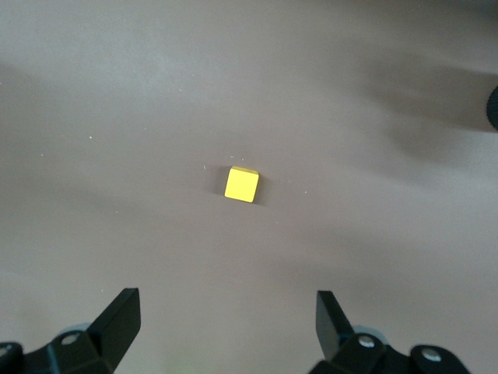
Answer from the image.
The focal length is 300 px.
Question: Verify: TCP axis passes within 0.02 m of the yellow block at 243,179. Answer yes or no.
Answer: No

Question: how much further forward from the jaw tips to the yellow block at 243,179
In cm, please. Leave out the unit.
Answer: 35.3

